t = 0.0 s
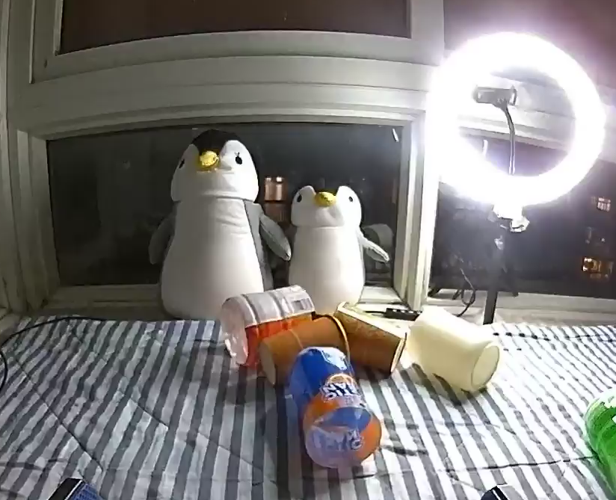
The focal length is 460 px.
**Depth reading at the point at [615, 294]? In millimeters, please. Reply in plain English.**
The point at [615, 294] sits 846 millimeters from the camera.

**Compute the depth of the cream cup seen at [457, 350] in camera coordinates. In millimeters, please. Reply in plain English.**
The cream cup seen at [457, 350] lies at roughly 489 millimeters from the camera.

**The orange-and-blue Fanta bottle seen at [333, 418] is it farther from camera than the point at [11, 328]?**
No

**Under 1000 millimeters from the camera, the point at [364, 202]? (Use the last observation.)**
Yes

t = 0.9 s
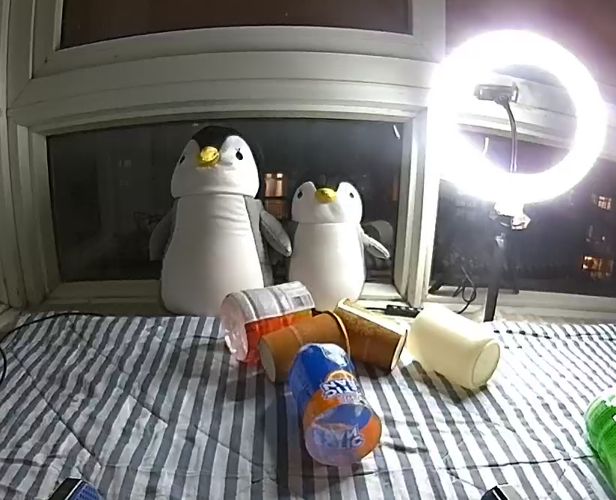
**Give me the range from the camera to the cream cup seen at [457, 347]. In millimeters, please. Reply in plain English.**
Judging by eye, the cream cup seen at [457, 347] is 488 millimeters from the camera.

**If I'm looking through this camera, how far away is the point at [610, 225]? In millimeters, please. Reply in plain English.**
In camera coordinates, the point at [610, 225] has a depth of 806 millimeters.

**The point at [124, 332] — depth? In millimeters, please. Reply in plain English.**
In camera coordinates, the point at [124, 332] has a depth of 600 millimeters.

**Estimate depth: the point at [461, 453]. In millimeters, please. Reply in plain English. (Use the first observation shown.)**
The distance between the lens and the point at [461, 453] is 383 millimeters.

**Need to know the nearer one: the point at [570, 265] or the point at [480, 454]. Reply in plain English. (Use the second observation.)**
Of the point at [570, 265] and the point at [480, 454], the lower depth value goes to the point at [480, 454].

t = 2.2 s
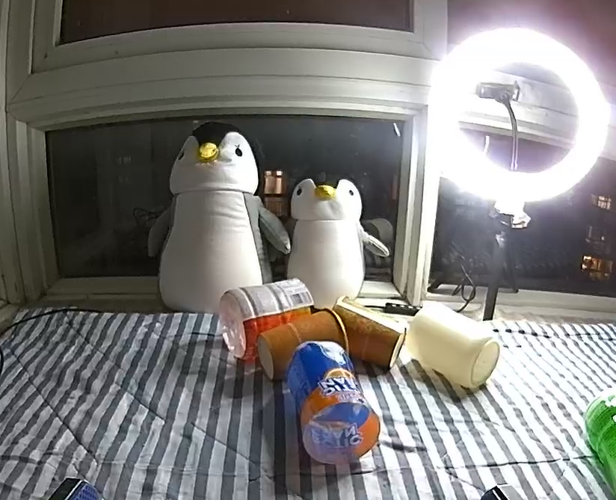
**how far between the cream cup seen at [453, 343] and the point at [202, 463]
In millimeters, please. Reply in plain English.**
The distance separating the cream cup seen at [453, 343] and the point at [202, 463] is roughly 299 millimeters.

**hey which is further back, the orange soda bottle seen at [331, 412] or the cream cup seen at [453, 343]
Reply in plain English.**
Depth comparison of the orange soda bottle seen at [331, 412] and the cream cup seen at [453, 343]: the farther is the cream cup.

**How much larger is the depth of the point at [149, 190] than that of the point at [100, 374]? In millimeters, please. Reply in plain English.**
The offset in depth of the point at [149, 190] relative to the point at [100, 374] is 301 millimeters.

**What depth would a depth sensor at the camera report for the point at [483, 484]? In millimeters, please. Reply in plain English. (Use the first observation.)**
The point at [483, 484] is at a depth of 339 millimeters.

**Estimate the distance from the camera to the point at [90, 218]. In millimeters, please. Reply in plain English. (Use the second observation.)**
In camera coordinates, the point at [90, 218] has a depth of 793 millimeters.

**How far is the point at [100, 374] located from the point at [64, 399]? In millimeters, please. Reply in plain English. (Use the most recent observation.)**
The straight-line distance between the point at [100, 374] and the point at [64, 399] is 60 millimeters.

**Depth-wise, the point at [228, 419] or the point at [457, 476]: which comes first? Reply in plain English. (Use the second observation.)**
For the point at [228, 419] versus the point at [457, 476], closer to the camera is the point at [457, 476].

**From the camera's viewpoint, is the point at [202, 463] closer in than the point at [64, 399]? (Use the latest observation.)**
Yes

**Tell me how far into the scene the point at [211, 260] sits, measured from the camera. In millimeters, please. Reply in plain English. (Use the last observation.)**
Judging by eye, the point at [211, 260] is 645 millimeters from the camera.

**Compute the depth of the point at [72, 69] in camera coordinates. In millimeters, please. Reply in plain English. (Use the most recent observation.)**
Judging by eye, the point at [72, 69] is 657 millimeters from the camera.

